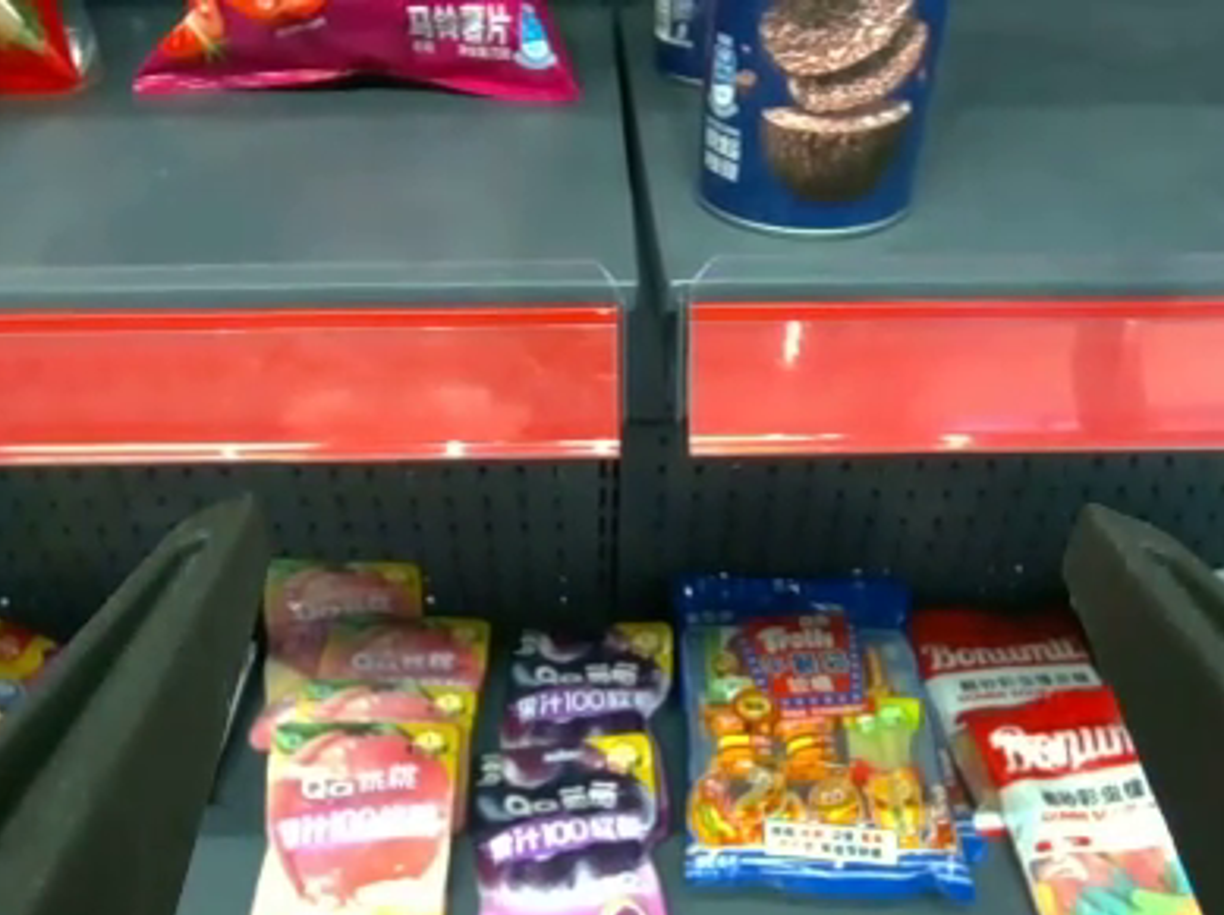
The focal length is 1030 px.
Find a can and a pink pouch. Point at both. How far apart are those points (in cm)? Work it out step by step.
Can: pixel (819, 92), depth ≈ 27.0 cm
Pink pouch: pixel (272, 51), depth ≈ 38.4 cm
Gap in the image plane ≈ 19.5 cm
Depth gap = 38.4 - 27.0 = 11.4 cm
Straight-line distance = √(gap in the image plane² + depth gap²) = √(19.5² + 11.4²) = 22.6 cm
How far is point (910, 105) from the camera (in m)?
0.277
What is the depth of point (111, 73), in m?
0.408
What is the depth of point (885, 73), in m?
0.267
